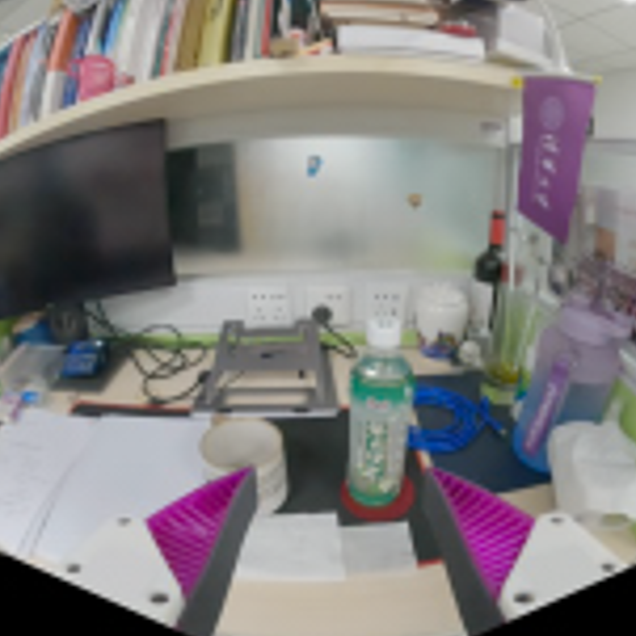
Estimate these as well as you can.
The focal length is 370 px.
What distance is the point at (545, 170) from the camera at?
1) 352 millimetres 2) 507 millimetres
1

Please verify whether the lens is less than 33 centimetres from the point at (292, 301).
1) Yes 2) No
2

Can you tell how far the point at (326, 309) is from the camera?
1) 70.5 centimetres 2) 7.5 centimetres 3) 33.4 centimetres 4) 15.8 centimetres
1

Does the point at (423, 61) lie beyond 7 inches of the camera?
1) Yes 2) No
1

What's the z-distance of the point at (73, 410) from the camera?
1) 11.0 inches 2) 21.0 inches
2

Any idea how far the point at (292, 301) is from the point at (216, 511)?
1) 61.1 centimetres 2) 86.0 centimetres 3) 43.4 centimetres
1

